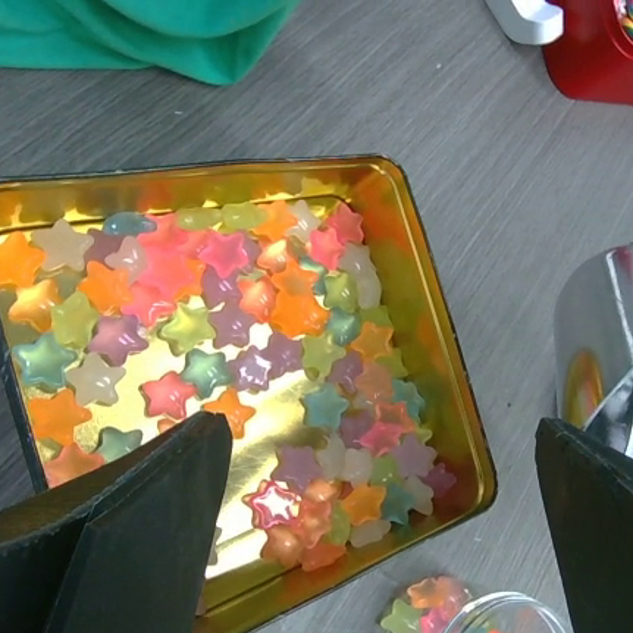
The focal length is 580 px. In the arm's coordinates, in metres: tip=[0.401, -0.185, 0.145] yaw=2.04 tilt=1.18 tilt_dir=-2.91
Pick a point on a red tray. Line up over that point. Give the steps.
Red tray: pixel (592, 62)
Going straight down, the gripper lands at: (245, 454)
Gap right in the picture ≈ 0.217 m
Gap up in the picture ≈ 0.272 m
Picture right, in the arm's axes = (cos(yaw), sin(yaw)) = (cos(2.04), sin(2.04)) = (-0.452, 0.892)
Picture up, in the arm's axes = (-sin(yaw), cos(yaw)) = (-0.892, -0.452)
Move = gap right × picture right + gap up × picture up = 0.217 × (-0.452, 0.892) + 0.272 × (-0.892, -0.452) = (-0.341, 0.071) m
Target = tip + move = (0.401, -0.185) + (-0.341, 0.071) = (0.060, -0.114) m
Distance to move = √((-0.341)² + 0.071²) = 0.348 m
Lined up already (within 0.02 m)? 0.348 ≥ 0.02, so no
